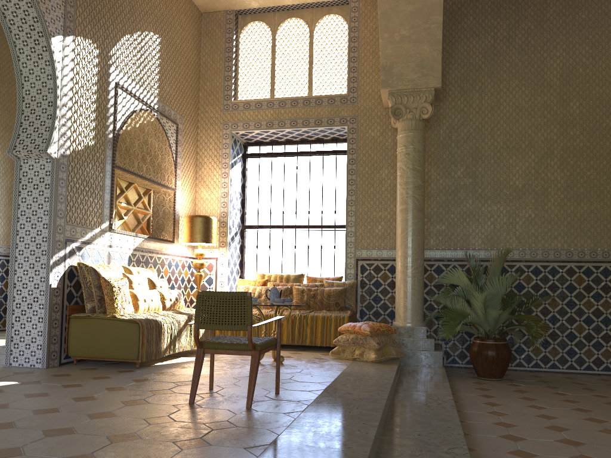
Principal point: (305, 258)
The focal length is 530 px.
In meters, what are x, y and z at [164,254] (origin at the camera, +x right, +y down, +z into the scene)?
(-3.00, -0.08, 11.24)

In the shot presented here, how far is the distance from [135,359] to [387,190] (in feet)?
21.7

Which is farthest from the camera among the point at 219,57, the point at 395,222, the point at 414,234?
the point at 219,57

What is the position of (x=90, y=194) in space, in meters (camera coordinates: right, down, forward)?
(-3.55, -1.06, 8.75)

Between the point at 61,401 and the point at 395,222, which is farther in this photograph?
the point at 395,222

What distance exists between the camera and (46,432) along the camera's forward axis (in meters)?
4.42

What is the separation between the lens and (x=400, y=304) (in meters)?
10.7

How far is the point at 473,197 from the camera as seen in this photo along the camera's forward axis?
1137 cm

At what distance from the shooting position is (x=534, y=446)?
5.59m

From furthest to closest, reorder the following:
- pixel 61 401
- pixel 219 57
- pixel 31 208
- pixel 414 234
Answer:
pixel 219 57 → pixel 414 234 → pixel 31 208 → pixel 61 401

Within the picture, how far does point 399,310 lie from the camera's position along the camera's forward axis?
35.2 feet

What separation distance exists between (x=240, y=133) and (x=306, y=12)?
331 cm

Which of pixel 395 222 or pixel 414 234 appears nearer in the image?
pixel 414 234

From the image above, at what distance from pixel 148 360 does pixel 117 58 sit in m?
5.38

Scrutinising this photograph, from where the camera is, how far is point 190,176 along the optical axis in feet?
40.9

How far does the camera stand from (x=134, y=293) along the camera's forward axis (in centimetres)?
875

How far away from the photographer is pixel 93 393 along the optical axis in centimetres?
601

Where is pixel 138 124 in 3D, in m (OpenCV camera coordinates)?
(-3.21, -2.57, 10.17)

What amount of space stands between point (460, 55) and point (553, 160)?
3050 mm

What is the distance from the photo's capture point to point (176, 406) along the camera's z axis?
18.0ft

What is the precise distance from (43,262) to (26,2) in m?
3.69

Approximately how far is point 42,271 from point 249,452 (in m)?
5.28
